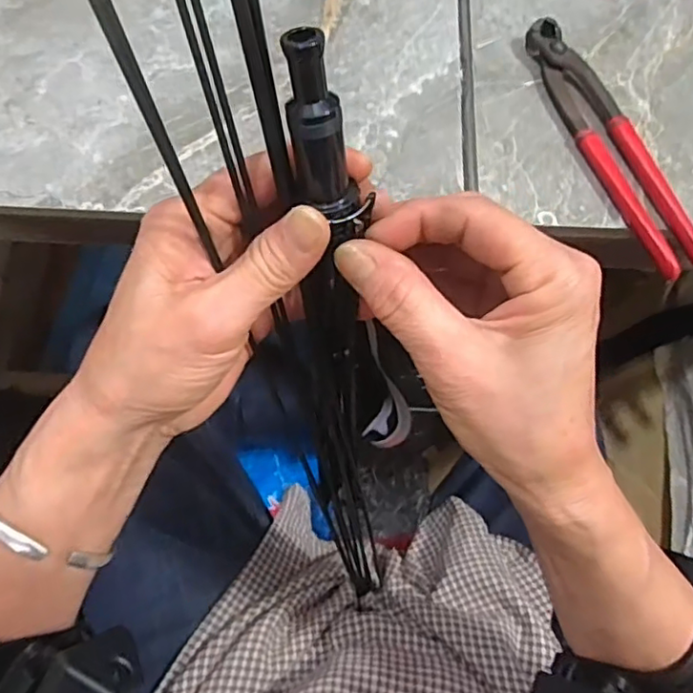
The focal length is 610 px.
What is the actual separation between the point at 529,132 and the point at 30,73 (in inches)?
13.76

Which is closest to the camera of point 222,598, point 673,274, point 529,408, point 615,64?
point 529,408

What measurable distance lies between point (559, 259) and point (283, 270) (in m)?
0.10

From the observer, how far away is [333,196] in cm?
22.0

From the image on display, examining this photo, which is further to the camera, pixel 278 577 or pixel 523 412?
pixel 278 577

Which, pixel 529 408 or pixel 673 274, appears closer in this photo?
pixel 529 408

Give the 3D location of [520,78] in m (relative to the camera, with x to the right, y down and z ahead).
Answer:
(0.123, -0.190, 0.416)

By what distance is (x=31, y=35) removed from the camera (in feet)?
1.41

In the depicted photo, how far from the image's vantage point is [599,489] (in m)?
0.23

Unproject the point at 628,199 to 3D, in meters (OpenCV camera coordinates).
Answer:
(0.177, -0.093, 0.374)

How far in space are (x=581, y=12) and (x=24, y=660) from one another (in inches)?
20.35

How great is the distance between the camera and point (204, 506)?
19.89 inches

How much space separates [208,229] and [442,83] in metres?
0.26

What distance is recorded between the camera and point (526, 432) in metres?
0.21

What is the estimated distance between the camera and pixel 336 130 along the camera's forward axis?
0.657 feet

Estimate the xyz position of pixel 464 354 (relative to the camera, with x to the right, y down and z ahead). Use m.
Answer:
(0.042, 0.002, 0.212)

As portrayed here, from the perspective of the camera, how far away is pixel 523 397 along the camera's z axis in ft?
0.69

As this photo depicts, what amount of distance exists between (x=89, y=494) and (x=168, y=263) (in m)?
0.10

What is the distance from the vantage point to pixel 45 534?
0.24m

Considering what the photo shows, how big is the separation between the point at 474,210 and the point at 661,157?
0.845 ft

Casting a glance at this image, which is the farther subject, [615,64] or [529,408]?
[615,64]

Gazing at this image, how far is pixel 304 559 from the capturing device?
527 millimetres

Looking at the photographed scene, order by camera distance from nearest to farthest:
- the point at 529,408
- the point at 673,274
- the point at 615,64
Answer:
the point at 529,408 → the point at 673,274 → the point at 615,64
